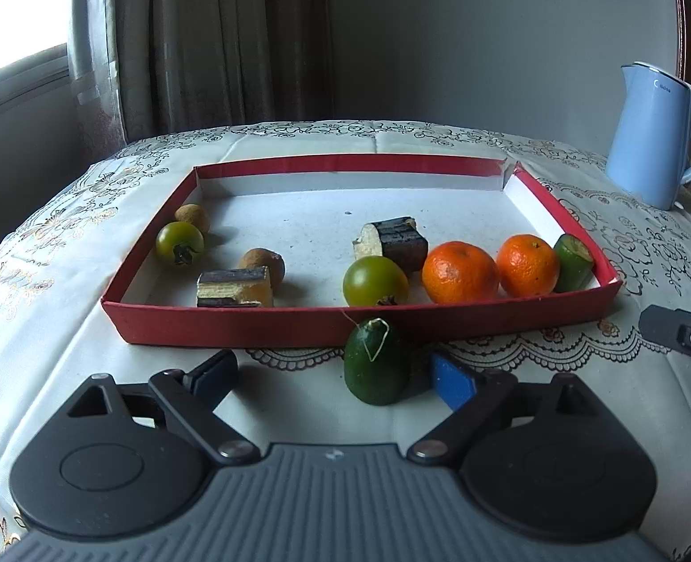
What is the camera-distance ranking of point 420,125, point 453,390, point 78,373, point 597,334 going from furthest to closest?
1. point 420,125
2. point 597,334
3. point 78,373
4. point 453,390

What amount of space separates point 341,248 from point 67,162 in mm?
760

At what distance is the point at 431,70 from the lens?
93.2 cm

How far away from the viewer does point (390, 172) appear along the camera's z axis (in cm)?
29.6

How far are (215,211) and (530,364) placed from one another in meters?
0.267

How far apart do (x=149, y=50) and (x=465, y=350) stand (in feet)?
2.581

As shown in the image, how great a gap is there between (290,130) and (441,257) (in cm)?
40.4

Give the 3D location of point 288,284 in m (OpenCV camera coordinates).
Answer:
(-0.035, 0.002, 0.201)

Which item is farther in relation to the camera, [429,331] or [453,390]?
[429,331]

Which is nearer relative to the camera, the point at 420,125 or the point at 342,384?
the point at 342,384

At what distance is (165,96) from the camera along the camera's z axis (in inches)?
21.85

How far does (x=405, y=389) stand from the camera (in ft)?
0.481

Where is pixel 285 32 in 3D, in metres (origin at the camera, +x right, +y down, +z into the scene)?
(-0.192, -0.830, 0.866)

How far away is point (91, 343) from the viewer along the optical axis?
16.0 cm

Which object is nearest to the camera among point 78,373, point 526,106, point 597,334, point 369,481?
point 369,481

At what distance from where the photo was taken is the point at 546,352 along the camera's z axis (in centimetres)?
16.2

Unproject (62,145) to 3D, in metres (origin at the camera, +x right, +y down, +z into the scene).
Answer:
(-0.654, -0.312, 0.506)

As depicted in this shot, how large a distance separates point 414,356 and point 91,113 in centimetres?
79.0

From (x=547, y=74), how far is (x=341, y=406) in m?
1.121

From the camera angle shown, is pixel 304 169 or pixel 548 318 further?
pixel 304 169

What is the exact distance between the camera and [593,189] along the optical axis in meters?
0.357

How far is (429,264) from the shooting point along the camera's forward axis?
18.0 cm

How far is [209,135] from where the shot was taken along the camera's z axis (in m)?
0.492
